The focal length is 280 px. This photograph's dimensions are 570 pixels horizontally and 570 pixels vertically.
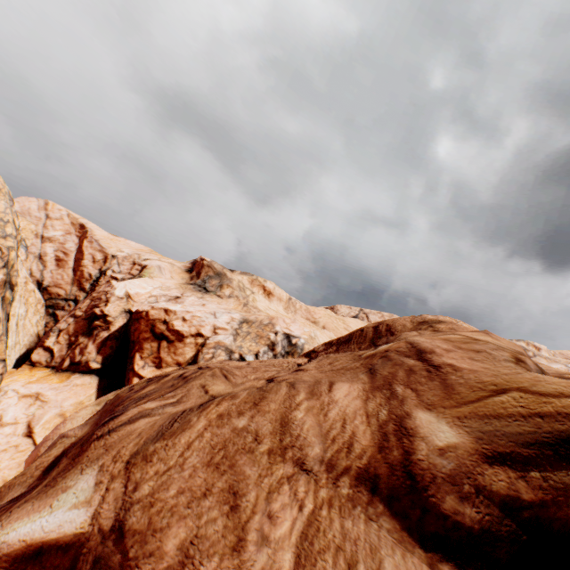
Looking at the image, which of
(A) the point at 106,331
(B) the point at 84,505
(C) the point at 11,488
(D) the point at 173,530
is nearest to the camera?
(D) the point at 173,530

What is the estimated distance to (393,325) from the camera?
42.8ft

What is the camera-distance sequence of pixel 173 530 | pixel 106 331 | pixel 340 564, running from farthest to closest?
pixel 106 331 → pixel 173 530 → pixel 340 564

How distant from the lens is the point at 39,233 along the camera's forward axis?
118 ft

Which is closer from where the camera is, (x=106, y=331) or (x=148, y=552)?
(x=148, y=552)

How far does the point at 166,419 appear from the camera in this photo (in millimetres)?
6230

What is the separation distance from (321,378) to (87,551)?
538cm

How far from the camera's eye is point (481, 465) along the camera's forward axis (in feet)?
14.3

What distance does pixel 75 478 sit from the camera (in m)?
5.12

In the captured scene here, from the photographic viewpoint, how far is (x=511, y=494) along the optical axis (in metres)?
4.09

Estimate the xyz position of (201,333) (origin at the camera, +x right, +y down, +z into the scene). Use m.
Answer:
(-7.47, 4.35, 25.56)

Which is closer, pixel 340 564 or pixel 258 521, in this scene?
pixel 340 564

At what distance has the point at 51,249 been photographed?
3584 cm

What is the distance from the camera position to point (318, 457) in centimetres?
495

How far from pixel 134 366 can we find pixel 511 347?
83.0ft

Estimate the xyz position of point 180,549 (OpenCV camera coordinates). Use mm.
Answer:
(-1403, 3554, 3822)

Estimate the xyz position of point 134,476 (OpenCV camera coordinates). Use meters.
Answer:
(-2.51, 3.21, 4.77)

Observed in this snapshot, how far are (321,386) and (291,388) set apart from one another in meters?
0.76

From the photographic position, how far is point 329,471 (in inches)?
189

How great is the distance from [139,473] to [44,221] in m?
44.4

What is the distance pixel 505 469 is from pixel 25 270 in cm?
4227

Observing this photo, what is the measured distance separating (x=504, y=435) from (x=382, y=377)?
265 centimetres
